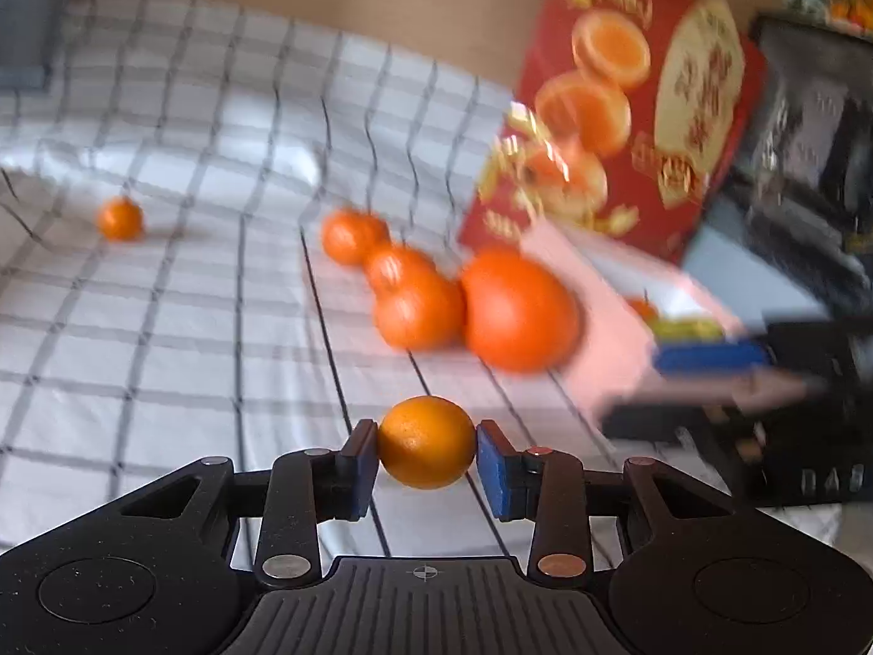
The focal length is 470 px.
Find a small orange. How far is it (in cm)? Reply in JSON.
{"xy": [427, 442], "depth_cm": 12.8}
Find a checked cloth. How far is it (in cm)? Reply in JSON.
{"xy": [173, 342], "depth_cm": 20.2}
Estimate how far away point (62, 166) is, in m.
0.252
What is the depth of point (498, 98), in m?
0.440
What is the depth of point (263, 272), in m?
0.285
